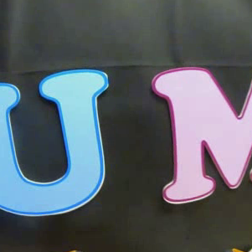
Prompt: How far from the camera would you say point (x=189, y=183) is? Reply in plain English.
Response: Its depth is about 20.4 inches.

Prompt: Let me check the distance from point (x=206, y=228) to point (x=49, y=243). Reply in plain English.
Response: Close to 14.2 inches.

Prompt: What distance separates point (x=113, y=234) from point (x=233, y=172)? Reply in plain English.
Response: That's roughly 12.0 inches.

